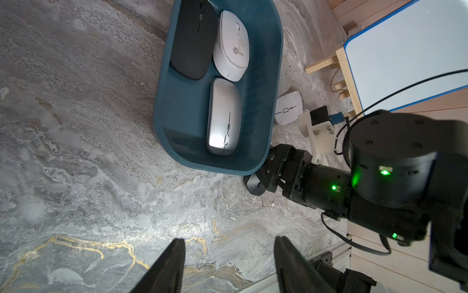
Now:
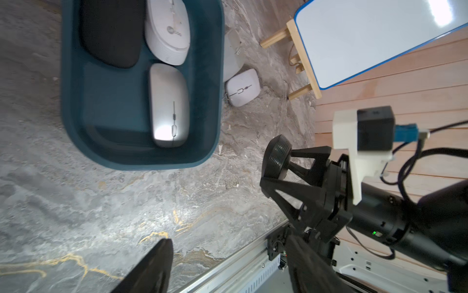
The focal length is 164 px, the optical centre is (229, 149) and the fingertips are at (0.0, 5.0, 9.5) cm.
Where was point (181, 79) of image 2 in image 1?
[237, 94]
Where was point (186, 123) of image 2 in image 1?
[236, 135]
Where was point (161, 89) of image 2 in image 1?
[220, 101]
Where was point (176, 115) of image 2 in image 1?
[230, 125]
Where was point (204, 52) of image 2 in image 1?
[257, 72]
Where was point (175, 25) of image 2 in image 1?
[240, 47]
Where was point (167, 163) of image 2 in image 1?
[220, 167]
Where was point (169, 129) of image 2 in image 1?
[222, 137]
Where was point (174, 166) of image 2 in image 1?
[226, 171]
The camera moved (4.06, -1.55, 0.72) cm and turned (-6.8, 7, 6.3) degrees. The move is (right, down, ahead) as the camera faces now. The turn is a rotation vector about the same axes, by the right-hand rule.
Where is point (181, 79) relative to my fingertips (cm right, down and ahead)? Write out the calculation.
In image 1: (237, 94)
Lens distortion: small
Corrected for the turn = (237, 94) rotated by (6.8, -7, -6.3) degrees = (209, 72)
Shift in x = 209 - 181 = 28 px
Pixels from centre = 209 - 229 = -20 px
Depth = (focal length × move right - pixels from centre × move ahead) / shift = (164 × 4.06 - (-20) × 0.72) / 28 = (665.84 - (-14.4)) / 28 = 680.24 / 28 = 24.3 cm
Right of the camera ≈ -7.1 cm
Down from the camera ≈ -9.7 cm
Offset = (right, down, depth) - fingertips = (-7.1, -9.7, 24.3) - (0.0, 5.0, 9.5) = (-7.1, -14.7, 14.8) cm
Between the fingers? no
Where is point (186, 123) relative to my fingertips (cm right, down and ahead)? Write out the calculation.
In image 1: (236, 135)
Lens distortion: small
Corrected for the turn = (236, 135) rotated by (6.8, -7, -6.3) degrees = (213, 115)
Shift in x = 213 - 186 = 27 px
Pixels from centre = 213 - 229 = -16 px
Depth = (focal length × move right - pixels from centre × move ahead) / shift = (164 × 4.06 - (-16) × 0.72) / 27 = (665.84 - (-11.52)) / 27 = 677.36 / 27 = 25.1 cm
Right of the camera ≈ -6.6 cm
Down from the camera ≈ -3.7 cm
Offset = (right, down, depth) - fingertips = (-6.6, -3.7, 25.1) - (0.0, 5.0, 9.5) = (-6.6, -8.7, 15.6) cm
Between the fingers? no
